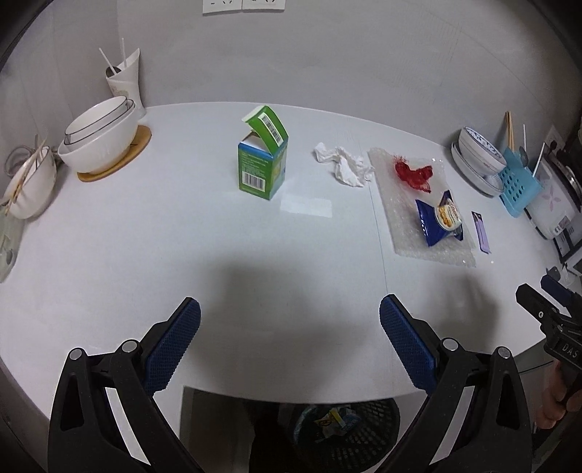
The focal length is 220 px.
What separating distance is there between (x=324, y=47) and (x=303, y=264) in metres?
0.44

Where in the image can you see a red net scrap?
[414, 174]

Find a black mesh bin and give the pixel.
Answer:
[345, 432]

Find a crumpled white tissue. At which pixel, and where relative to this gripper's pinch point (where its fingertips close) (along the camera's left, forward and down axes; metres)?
(344, 163), offset (-0.085, 0.188, -0.149)

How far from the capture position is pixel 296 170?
33.1cm

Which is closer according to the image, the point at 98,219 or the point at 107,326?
the point at 107,326

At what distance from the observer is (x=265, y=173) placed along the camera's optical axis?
0.25 meters

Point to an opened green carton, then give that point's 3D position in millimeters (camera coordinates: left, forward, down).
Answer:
[263,160], at (28, 237, -87)

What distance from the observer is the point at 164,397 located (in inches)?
5.90

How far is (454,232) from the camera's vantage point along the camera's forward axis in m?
0.26

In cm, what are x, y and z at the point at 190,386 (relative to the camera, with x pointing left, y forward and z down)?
(9.2, 16.2, 13.8)

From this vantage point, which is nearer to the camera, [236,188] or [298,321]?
[298,321]

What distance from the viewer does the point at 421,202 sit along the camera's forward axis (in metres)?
0.28

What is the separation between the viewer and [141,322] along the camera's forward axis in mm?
186

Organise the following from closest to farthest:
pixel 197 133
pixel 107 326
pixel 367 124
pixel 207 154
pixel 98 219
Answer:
pixel 107 326 → pixel 98 219 → pixel 207 154 → pixel 197 133 → pixel 367 124

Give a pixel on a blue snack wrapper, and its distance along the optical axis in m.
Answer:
(440, 218), 0.256 m

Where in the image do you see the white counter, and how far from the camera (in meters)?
(182, 236), 0.248 meters

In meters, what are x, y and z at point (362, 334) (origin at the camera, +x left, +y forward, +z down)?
(-0.076, 0.207, 0.098)

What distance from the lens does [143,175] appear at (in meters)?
0.30

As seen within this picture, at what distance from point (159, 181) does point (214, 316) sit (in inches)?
8.97

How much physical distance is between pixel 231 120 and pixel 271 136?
0.810 feet

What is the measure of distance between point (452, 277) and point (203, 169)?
403 millimetres

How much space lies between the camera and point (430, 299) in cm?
23.3
